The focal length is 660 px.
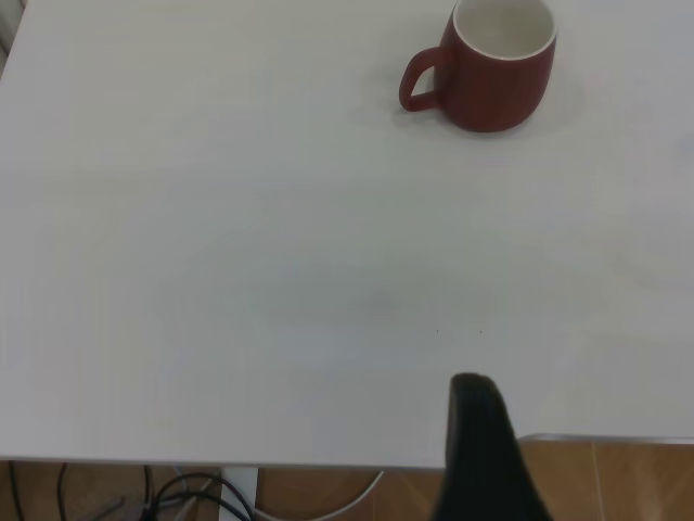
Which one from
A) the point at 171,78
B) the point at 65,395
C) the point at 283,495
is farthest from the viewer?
the point at 283,495

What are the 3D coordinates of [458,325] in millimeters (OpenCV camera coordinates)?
(75, 41, 478)

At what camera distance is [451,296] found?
0.488 meters

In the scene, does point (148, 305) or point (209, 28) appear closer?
point (148, 305)

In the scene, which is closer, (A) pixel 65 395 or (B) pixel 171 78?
(A) pixel 65 395

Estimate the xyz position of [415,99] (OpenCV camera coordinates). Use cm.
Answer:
(5.0, -13.9, 54.5)

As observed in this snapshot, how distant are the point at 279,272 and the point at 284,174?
0.292ft

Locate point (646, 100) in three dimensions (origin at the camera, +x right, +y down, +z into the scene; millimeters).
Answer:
(248, -143, 570)

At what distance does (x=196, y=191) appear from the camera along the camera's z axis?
0.530 meters

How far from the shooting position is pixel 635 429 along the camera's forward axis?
1.460 feet

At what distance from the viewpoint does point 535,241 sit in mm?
509

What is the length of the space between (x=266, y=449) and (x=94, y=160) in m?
0.278

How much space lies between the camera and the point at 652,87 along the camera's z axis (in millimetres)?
576

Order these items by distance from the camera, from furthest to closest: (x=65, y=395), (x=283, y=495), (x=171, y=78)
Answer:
(x=283, y=495) → (x=171, y=78) → (x=65, y=395)

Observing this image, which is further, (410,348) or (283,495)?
(283,495)

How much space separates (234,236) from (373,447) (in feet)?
0.628

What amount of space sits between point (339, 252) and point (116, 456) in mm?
209

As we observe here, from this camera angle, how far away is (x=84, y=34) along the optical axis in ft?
1.982

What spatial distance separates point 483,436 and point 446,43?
451mm

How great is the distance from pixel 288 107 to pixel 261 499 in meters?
0.794

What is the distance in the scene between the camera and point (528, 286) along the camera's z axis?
0.492 m

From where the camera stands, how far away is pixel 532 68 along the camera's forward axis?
0.486m

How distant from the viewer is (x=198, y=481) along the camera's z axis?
1156mm
